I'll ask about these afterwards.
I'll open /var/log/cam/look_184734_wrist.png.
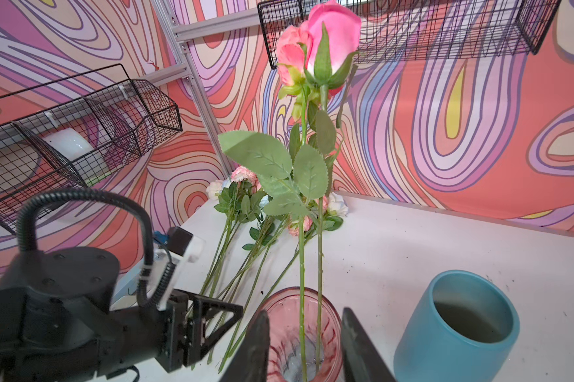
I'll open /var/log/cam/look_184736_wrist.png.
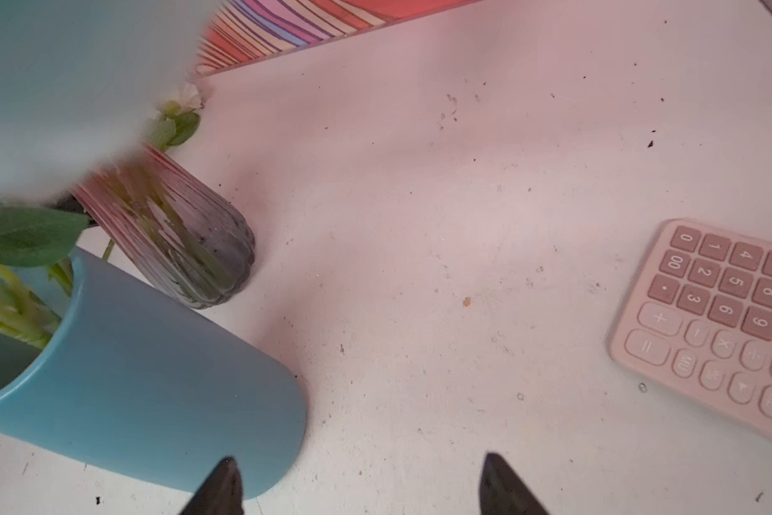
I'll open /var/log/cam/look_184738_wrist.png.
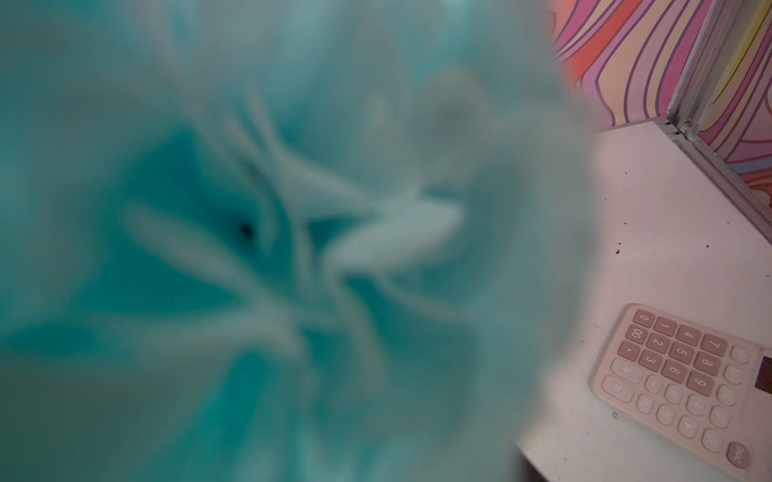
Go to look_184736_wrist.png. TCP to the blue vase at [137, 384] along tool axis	80 mm
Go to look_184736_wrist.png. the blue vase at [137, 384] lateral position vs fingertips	left: 100 mm
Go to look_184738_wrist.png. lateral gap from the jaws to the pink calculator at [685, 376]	right: 302 mm
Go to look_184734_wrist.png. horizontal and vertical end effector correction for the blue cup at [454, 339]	right: 132 mm / down: 103 mm
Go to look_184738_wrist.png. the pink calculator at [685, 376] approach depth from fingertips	119 mm
